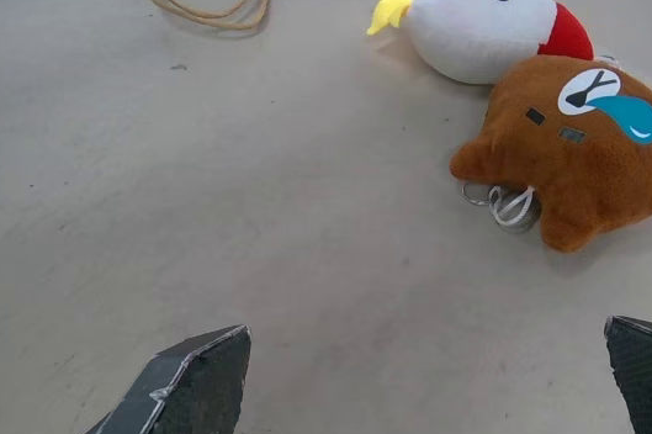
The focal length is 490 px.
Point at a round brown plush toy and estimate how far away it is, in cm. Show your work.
Position in the image: (574, 130)
Endpoints: (539, 203), (631, 78)
Size in pixels = sqrt((631 - 539)^2 + (203 - 78)^2) = 155 px
Real size: about 6.9 cm
Distance = focal length * real size / size in pixels = 490 * 6.9 / 155 = 21.8 cm
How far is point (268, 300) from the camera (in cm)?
20.1
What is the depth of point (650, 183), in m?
0.205
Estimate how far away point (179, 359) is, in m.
0.076
